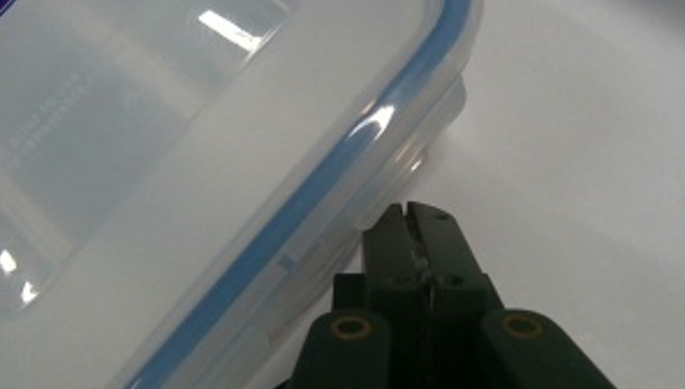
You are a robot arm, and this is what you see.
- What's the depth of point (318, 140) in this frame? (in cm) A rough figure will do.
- 16 centimeters
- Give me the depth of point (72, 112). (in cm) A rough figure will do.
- 18 centimeters
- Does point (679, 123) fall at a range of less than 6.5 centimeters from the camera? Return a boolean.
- false
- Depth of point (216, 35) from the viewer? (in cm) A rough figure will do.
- 18 centimeters
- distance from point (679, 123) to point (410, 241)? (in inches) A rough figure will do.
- 4 inches
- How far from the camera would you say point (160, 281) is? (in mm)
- 160 millimeters
